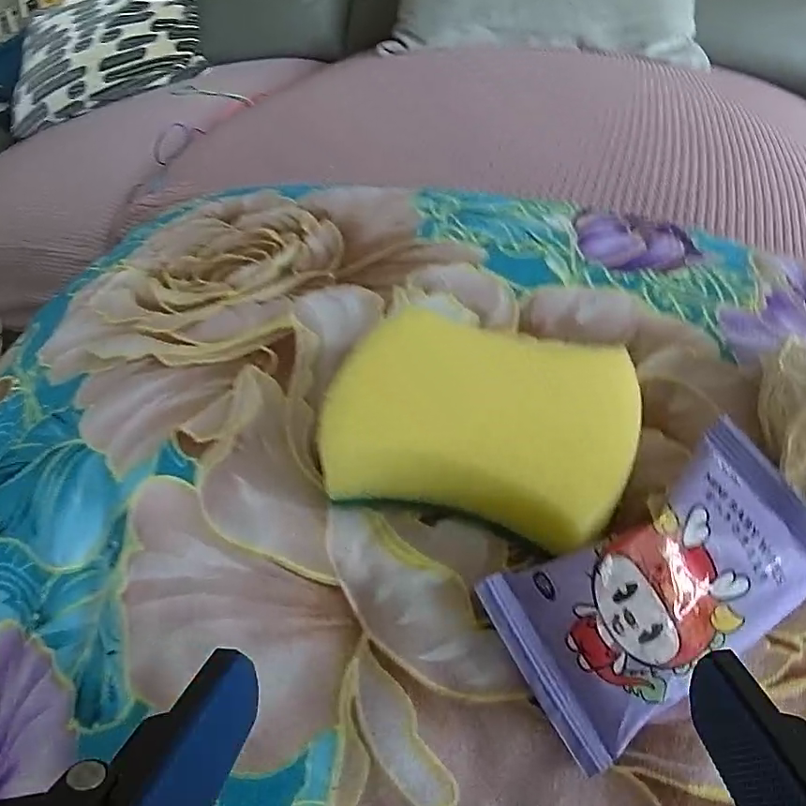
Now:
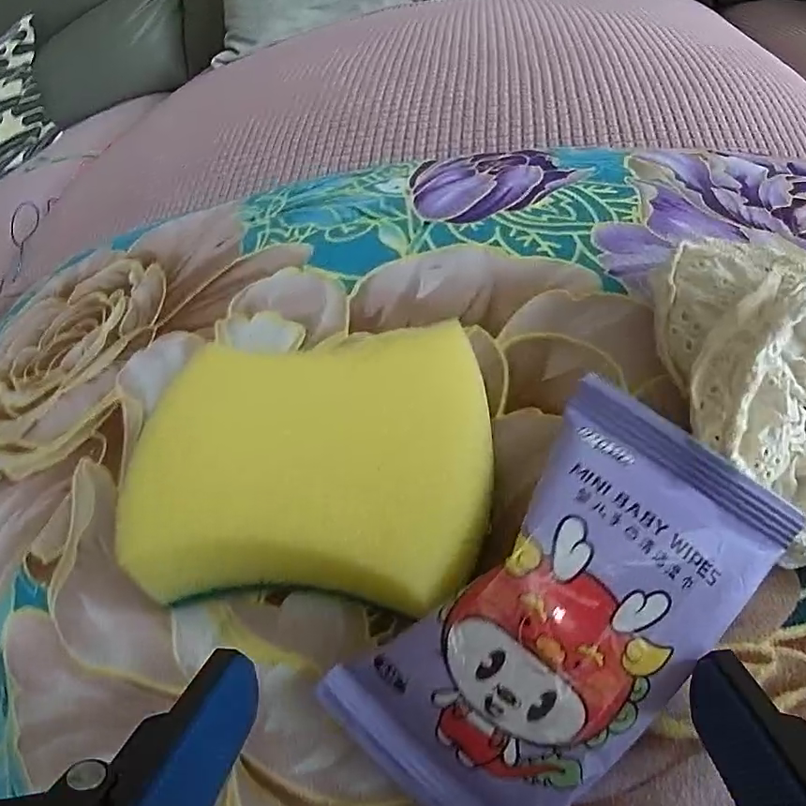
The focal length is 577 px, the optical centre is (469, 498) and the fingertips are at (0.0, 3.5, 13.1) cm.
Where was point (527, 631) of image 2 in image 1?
[656, 575]
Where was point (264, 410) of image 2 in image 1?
[472, 368]
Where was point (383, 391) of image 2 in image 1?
[570, 382]
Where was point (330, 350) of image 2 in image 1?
[514, 338]
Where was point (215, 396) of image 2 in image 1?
[422, 343]
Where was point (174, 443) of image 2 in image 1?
[385, 369]
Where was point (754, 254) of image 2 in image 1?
out of view
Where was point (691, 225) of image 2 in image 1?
[793, 323]
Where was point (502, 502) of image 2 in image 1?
[628, 491]
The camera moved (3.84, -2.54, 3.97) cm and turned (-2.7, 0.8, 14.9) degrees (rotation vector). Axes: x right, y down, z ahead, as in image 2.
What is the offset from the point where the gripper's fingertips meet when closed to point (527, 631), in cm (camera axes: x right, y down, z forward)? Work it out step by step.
Match in image 1: (656, 575)
Lens distortion: small
Corrected for the turn = (656, 575) rotated by (2.7, -0.8, -14.9) degrees = (657, 498)
Parallax in y = 498 − 631 = -133 px
Pixels from centre = 498 − 498 = 0 px
Depth = (focal length × move down − pixels from centre × move ahead) / parallax = (577 × (-2.54) − 0 × 3.97) / (-133) = (-1465.58 − 0) / (-133) = -1465.58 / (-133) = 11.0 cm
Right of the camera = (x − centre x) × depth / focal length = (527 − 469) × 11.0 / 577 = 1.1 cm
Down from the camera = (y − centre y) × depth / focal length = (631 − 498) × 11.0 / 577 = 2.5 cm
Offset = (right, down, depth) − fingertips = (1.1, 2.5, 11.0) − (0.0, 3.5, 13.1) = (1.1, -1.0, -2.1) cm
Between the fingers? maybe
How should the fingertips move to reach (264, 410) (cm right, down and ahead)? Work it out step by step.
Match in image 1: (472, 368)
Lens distortion: small
Corrected for the turn = (472, 368) rotated by (2.7, -0.8, -14.9) degrees = (427, 344)
Parallax in x = 427 − 264 = 163 px
Pixels from centre = 427 − 469 = -42 px
Depth = (focal length × move right − pixels from centre × move ahead) / parallax = (577 × 3.84 − (-42) × 3.97) / 163 = (2215.68 − (-166.74)) / 163 = 2382.42 / 163 = 14.6 cm
Right of the camera ≈ -5.5 cm
Down from the camera ≈ -2.4 cm
Offset = (right, down, depth) − fingertips = (-5.5, -2.4, 14.6) − (0.0, 3.5, 13.1) = (-5.5, -5.9, 1.5) cm
Between the fingers? no
